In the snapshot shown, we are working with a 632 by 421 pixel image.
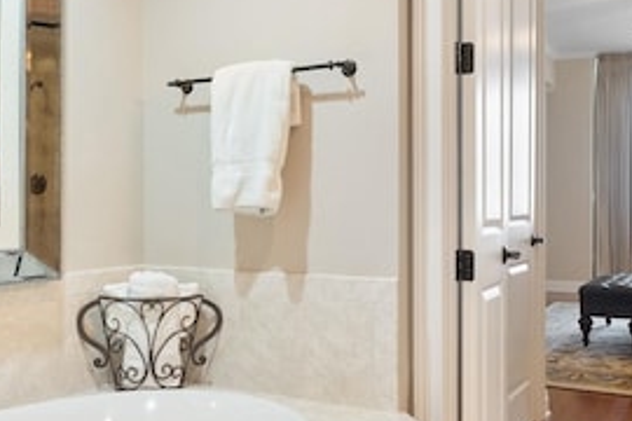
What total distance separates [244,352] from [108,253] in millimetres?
554

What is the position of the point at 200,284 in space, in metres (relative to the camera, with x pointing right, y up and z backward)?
(-0.38, -0.24, -2.34)

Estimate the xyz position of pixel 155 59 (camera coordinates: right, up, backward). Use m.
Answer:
(-0.55, 0.52, -2.44)

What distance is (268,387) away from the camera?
7.26 feet

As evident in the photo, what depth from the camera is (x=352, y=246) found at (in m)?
2.09

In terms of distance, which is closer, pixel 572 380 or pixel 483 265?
pixel 483 265

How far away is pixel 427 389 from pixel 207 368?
0.72 meters

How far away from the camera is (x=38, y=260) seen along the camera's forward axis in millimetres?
2060

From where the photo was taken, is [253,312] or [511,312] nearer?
[253,312]

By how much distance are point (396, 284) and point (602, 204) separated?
19.5 ft

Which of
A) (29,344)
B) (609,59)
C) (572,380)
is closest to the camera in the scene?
(29,344)

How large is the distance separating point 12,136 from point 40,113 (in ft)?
0.39

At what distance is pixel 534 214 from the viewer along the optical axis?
10.3 ft

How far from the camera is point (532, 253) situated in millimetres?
3179

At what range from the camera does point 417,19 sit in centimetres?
204

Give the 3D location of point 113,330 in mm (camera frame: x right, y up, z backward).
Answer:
(-621, -368, -2180)

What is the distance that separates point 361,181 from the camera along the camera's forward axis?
207 cm

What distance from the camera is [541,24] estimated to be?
3.43 metres

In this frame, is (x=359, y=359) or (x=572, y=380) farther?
(x=572, y=380)

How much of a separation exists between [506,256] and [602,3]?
3900mm

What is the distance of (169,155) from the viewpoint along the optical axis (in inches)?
95.6

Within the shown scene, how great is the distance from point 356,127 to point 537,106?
1.43 metres

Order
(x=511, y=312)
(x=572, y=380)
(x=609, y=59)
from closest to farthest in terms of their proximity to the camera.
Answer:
1. (x=511, y=312)
2. (x=572, y=380)
3. (x=609, y=59)
